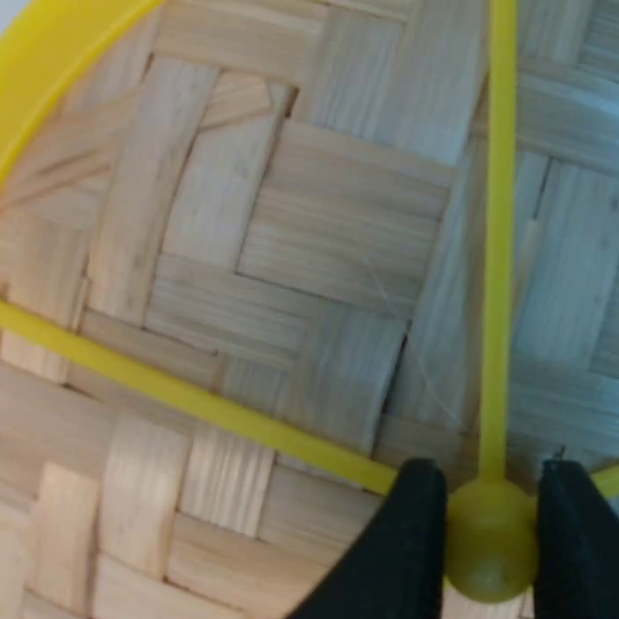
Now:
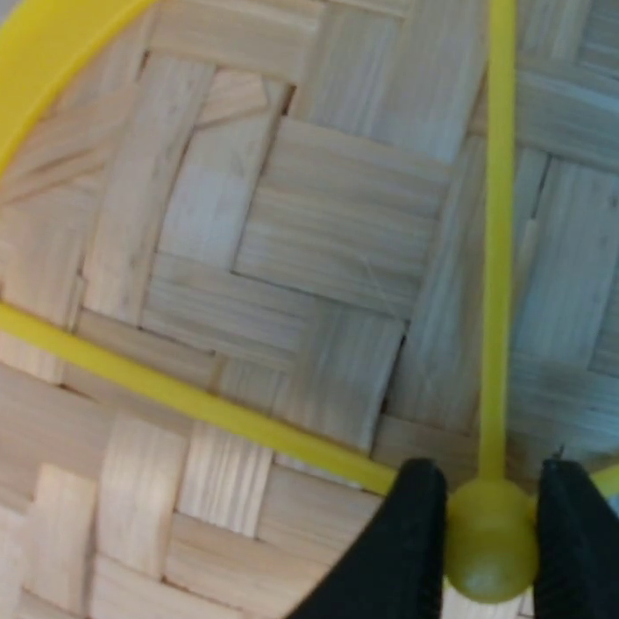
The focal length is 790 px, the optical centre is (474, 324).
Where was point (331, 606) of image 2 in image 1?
on the gripper
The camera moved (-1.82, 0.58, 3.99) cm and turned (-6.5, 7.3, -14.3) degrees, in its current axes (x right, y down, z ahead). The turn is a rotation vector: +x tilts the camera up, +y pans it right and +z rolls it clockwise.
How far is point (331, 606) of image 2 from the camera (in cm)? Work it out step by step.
Same point in image 1: it moves with the camera, so can't triangulate
Depth by eye ≈ 7.9 cm
